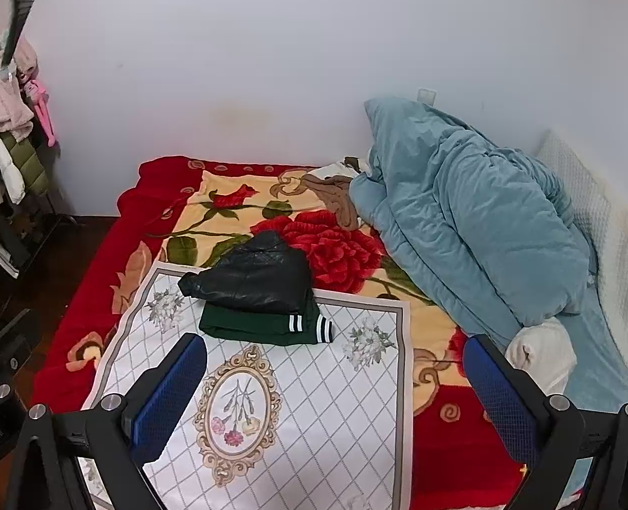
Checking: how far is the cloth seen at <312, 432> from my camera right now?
73.7 centimetres
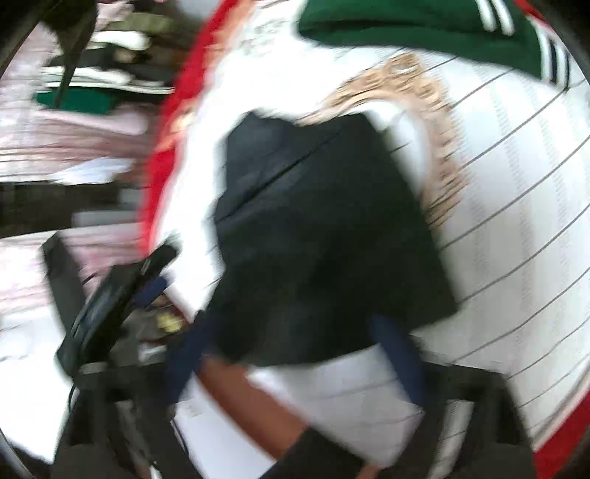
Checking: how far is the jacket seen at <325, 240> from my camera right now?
23.3 centimetres
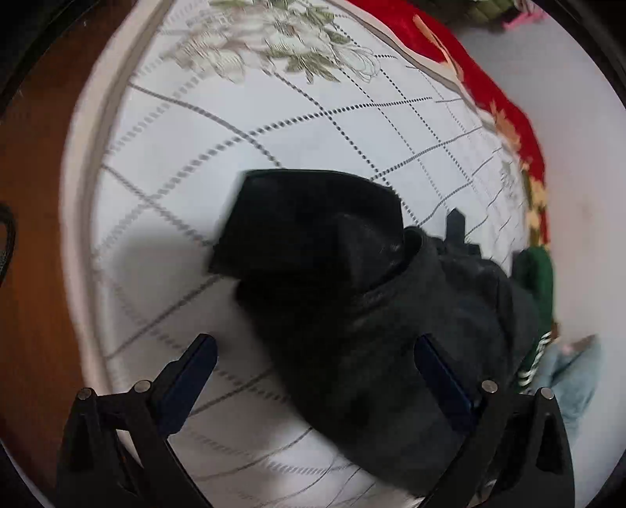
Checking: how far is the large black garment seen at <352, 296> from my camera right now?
10.2 centimetres
